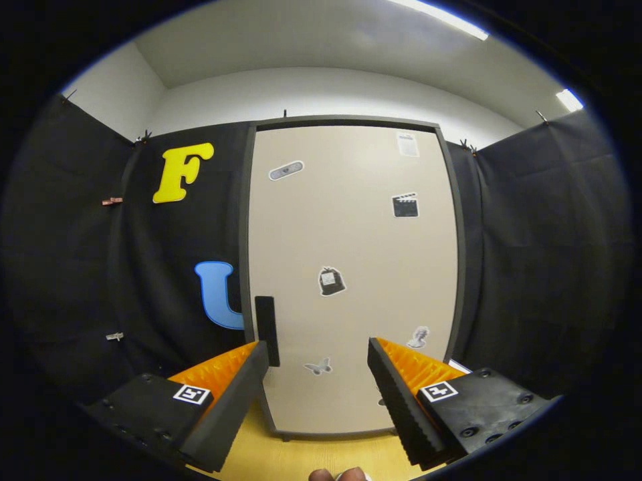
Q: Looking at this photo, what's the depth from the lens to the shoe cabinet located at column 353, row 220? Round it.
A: 34 cm
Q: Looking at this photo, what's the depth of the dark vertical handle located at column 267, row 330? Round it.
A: 33 cm
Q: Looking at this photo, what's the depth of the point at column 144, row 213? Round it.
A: 73 cm
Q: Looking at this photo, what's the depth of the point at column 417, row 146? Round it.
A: 35 cm
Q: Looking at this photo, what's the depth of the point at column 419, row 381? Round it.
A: 8 cm
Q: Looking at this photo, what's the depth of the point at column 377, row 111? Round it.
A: 98 cm
